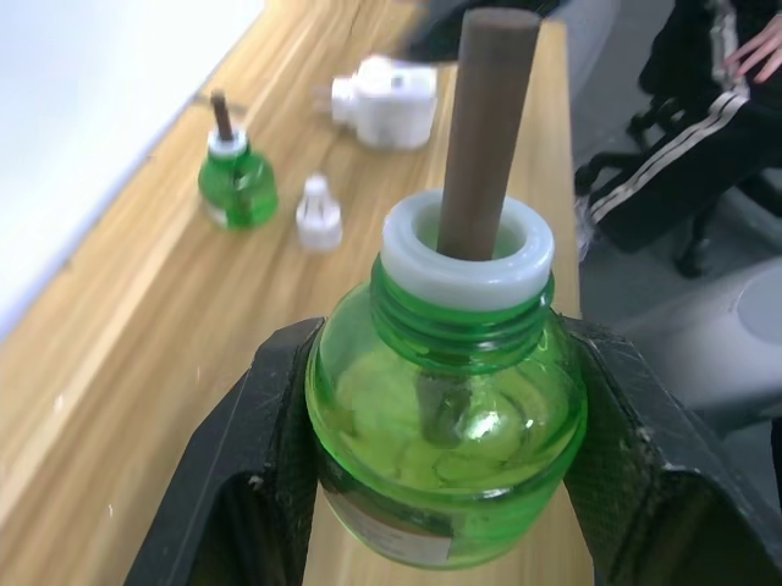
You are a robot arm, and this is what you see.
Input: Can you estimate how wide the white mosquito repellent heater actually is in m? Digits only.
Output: 0.073
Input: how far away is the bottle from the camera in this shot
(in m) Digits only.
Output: 0.065
